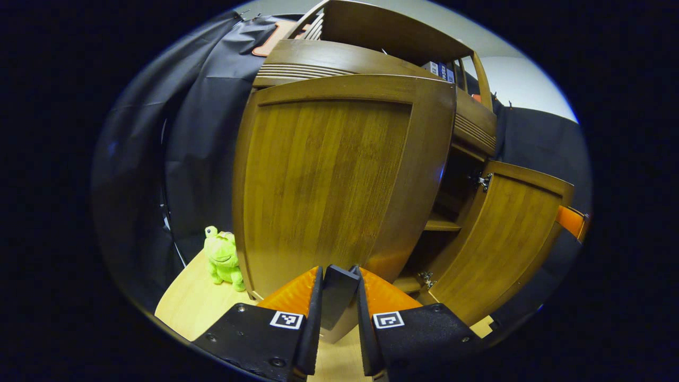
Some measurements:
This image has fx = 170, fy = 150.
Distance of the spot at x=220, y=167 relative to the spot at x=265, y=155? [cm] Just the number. 46.9
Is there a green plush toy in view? Yes
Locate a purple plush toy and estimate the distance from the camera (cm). Not found
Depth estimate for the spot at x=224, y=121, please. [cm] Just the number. 44.8
